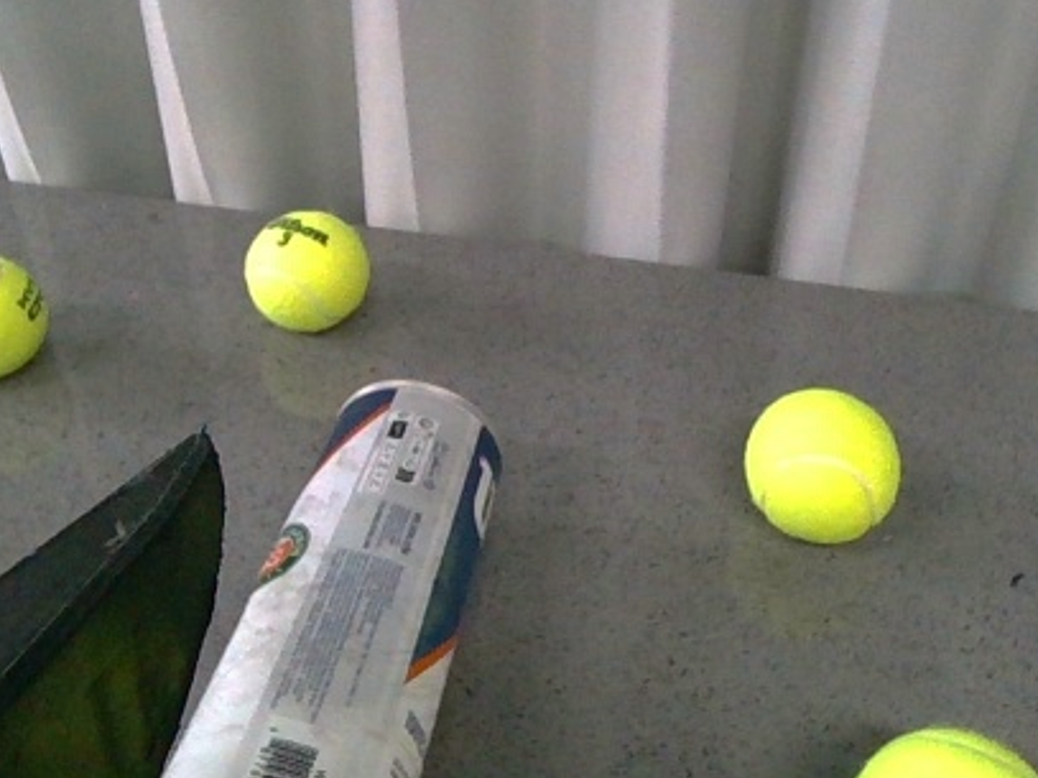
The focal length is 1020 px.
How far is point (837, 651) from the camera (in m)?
0.41
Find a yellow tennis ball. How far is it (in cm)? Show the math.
Position in the image: (819, 452)
Edge pixels: (745, 465), (899, 465)
Span in the image = 899 - 745 = 154 px
Actual span ≈ 6.6 cm
Depth = focal length · actual span / span in the image = 1020 · 6.6 / 154 = 43.7 cm
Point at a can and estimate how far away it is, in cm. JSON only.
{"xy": [309, 728], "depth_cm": 29.7}
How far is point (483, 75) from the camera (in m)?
0.64
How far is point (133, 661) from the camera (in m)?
0.08
